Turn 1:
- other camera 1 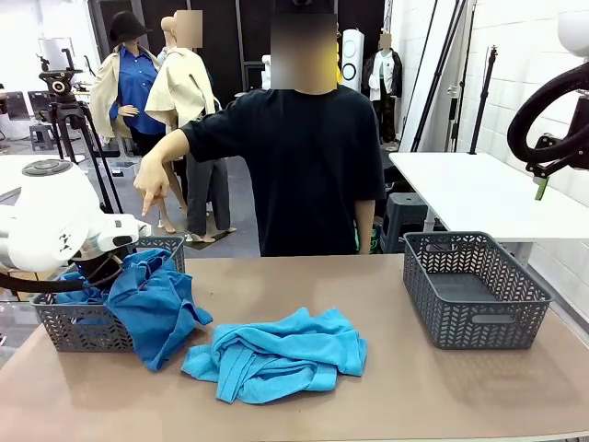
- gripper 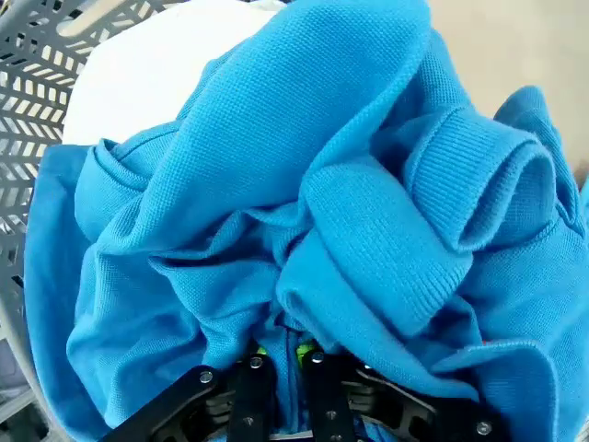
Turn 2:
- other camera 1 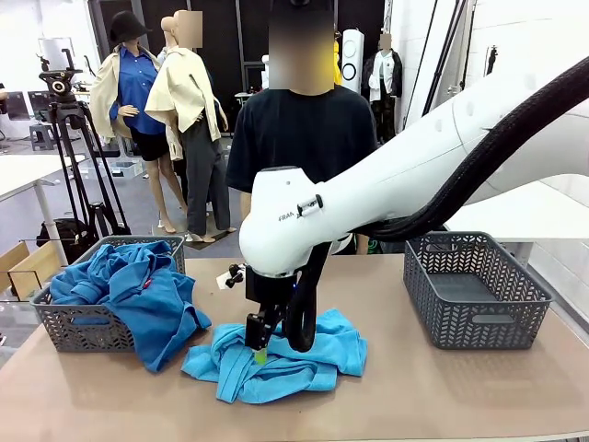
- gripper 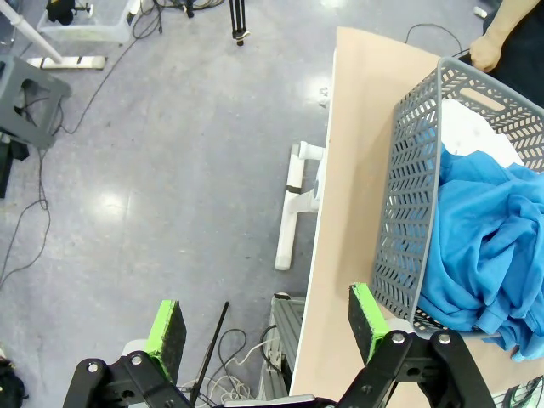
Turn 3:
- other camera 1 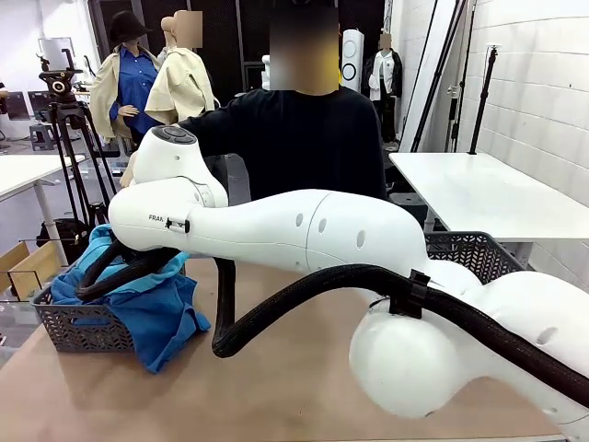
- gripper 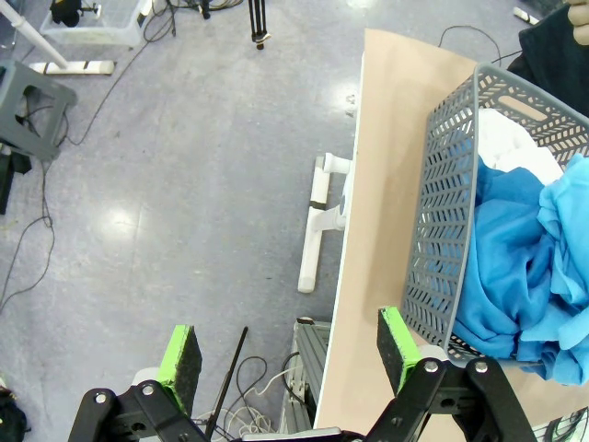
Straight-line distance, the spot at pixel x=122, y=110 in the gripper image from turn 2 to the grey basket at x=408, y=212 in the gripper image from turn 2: 128.6cm.
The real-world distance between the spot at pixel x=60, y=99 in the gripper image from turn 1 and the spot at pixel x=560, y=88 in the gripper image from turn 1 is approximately 39.4cm.
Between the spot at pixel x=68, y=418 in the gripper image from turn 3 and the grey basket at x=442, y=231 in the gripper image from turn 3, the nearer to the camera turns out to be the grey basket at x=442, y=231 in the gripper image from turn 3.
